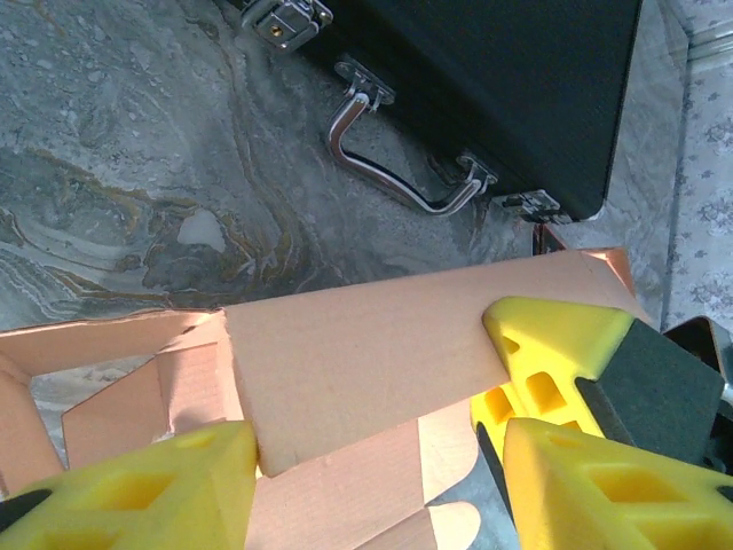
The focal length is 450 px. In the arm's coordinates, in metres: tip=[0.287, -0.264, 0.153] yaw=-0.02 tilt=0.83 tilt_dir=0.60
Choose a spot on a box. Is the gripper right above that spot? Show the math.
Box: at (352, 378)
Spot straight below the gripper: (352, 433)
Offset right in the image ≈ 0.004 m
Offset up in the image ≈ 0.011 m
Image right, in the arm's axes = (cos(yaw), sin(yaw)) = (cos(-0.02), sin(-0.02)) = (1.000, -0.020)
Image up, in the arm's axes = (-sin(yaw), cos(yaw)) = (0.020, 1.000)
Move = offset right × image right + offset up × image up = 0.004 × (1.000, -0.020) + 0.011 × (0.020, 1.000) = (0.004, 0.011) m
Target = tip + move = (0.287, -0.264) + (0.004, 0.011) = (0.291, -0.253) m
Distance to move = √(0.004² + 0.011²) = 0.012 m
Lined up (within 0.02 m)? 0.012 < 0.02, so yes
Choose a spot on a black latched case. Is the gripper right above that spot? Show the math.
Black latched case: at (510, 85)
Spot straight below the gripper: (352, 433)
Offset right in the image ≈ 0.151 m
Offset up in the image ≈ 0.136 m
Image right, in the arm's axes = (cos(yaw), sin(yaw)) = (cos(-0.02), sin(-0.02)) = (1.000, -0.020)
Image up, in the arm's axes = (-sin(yaw), cos(yaw)) = (0.020, 1.000)
Move = offset right × image right + offset up × image up = 0.151 × (1.000, -0.020) + 0.136 × (0.020, 1.000) = (0.154, 0.133) m
Target = tip + move = (0.287, -0.264) + (0.154, 0.133) = (0.441, -0.131) m
Distance to move = √(0.154² + 0.133²) = 0.203 m
Lined up (within 0.02 m)? 0.203 ≥ 0.02, so no
